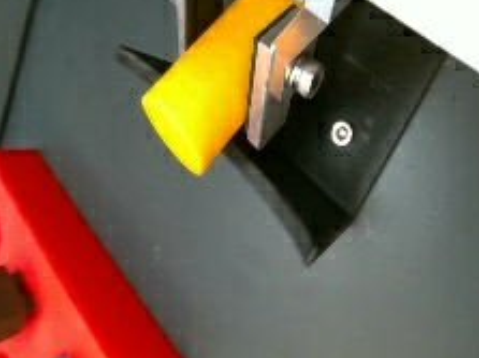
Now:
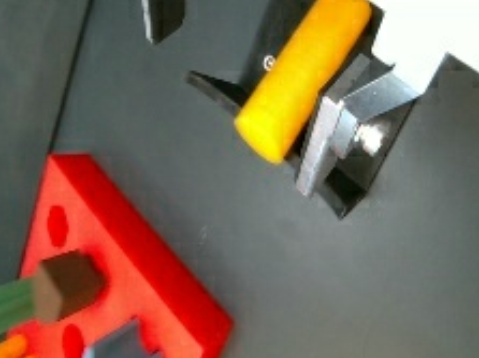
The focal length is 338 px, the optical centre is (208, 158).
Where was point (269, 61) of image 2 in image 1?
hidden
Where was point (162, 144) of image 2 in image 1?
[113, 143]
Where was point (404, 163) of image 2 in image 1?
[405, 183]
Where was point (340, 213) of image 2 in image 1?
[308, 254]
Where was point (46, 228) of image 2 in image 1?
out of view
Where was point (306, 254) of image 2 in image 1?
[275, 291]
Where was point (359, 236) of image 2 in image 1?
[343, 276]
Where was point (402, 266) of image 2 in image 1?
[398, 321]
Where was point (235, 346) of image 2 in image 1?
out of view
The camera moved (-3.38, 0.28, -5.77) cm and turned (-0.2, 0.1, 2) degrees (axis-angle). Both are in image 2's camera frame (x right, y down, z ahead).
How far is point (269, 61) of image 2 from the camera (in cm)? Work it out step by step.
In image 1: hidden, so can't triangulate
Depth by eye ≈ 26.3 cm
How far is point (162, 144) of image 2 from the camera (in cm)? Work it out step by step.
In image 1: (113, 143)
Lens distortion: small
With the camera's turn undone = (113, 143) rotated by (0.2, -0.1, -2) degrees = (112, 145)
Disparity in x = 112 - 162 = -50 px
Pixels from centre = 112 - 208 = -96 px
Depth = (focal length * move right - pixels from centre * move ahead) / disparity = (338 * (-3.38) - (-96) * (-5.77)) / (-50) = (-1142.44 - 553.92) / (-50) = -1696.36 / (-50) = 33.9 cm
